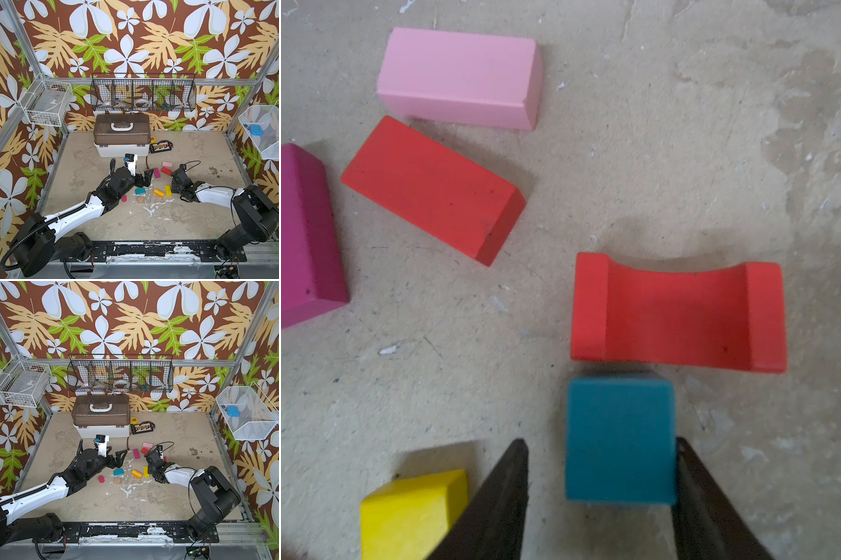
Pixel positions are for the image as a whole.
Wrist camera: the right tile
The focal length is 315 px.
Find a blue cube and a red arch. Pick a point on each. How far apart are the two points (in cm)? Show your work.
Blue cube: at (618, 417), depth ≈ 8.6 cm
Red arch: at (677, 315), depth ≈ 9.9 cm
Offset in the image plane ≈ 3.1 cm
Depth offset = 9.9 - 8.6 = 1.3 cm
Straight-line distance = √(offset in the image plane² + depth offset²) = √(3.1² + 1.3²) = 3.4 cm
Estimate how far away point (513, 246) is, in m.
0.125
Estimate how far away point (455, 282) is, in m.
0.123
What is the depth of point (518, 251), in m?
0.125
